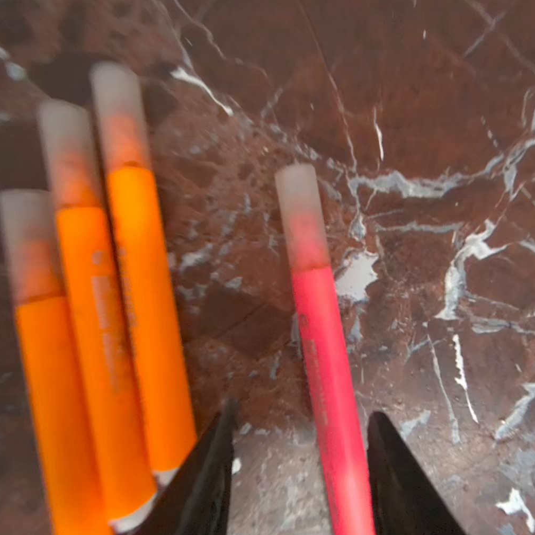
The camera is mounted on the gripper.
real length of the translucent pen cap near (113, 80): 3.5 centimeters
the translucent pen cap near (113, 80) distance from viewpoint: 12.6 centimeters
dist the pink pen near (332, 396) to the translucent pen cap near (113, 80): 12.8 centimeters
